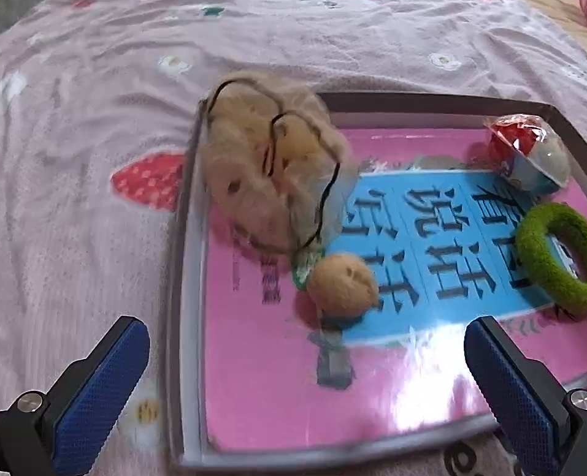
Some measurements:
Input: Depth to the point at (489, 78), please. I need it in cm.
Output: The depth is 32.4 cm.
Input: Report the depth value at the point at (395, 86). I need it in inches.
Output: Close to 11.6 in.
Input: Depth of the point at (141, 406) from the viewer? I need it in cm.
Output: The camera is 15.9 cm from the point at (141, 406).
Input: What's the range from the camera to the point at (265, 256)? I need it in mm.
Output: 210 mm.
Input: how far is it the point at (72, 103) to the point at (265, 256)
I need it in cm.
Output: Roughly 24.8 cm in a straight line.
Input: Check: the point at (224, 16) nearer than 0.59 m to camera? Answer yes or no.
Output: Yes.
